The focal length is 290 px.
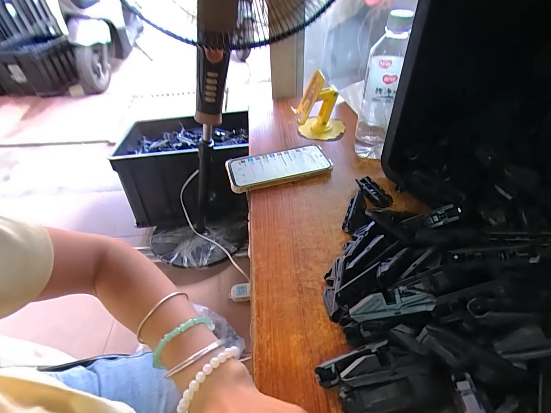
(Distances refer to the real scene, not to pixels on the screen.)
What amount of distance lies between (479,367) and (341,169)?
0.331m

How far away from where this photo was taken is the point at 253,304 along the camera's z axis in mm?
323

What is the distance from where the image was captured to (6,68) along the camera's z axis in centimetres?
208.8

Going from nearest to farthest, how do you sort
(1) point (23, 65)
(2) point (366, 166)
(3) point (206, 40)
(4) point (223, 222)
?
(2) point (366, 166) < (3) point (206, 40) < (4) point (223, 222) < (1) point (23, 65)

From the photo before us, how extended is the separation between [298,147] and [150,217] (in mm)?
853

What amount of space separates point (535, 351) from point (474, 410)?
0.075 m

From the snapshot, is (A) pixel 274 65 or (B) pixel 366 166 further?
(A) pixel 274 65

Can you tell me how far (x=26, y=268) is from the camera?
229 millimetres

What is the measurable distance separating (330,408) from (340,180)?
316 millimetres

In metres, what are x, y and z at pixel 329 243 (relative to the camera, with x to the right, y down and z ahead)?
(0.070, 0.048, 0.382)

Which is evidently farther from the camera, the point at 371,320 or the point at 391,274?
the point at 391,274

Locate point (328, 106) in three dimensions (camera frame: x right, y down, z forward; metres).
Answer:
(0.101, -0.190, 0.562)

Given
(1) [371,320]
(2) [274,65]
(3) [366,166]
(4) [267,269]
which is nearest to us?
(1) [371,320]

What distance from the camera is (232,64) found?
2.529 metres

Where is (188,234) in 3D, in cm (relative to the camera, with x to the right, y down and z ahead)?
(-32.9, 10.4, 110.9)

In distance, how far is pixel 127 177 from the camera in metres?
1.043

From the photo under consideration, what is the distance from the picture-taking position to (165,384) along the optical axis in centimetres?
38.3

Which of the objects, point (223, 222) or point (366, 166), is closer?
point (366, 166)

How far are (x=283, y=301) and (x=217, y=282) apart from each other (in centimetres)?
71.2

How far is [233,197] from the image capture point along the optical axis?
116.2 centimetres

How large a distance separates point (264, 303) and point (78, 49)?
2.456 metres

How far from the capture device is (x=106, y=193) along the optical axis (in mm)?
1407

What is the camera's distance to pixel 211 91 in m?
0.690
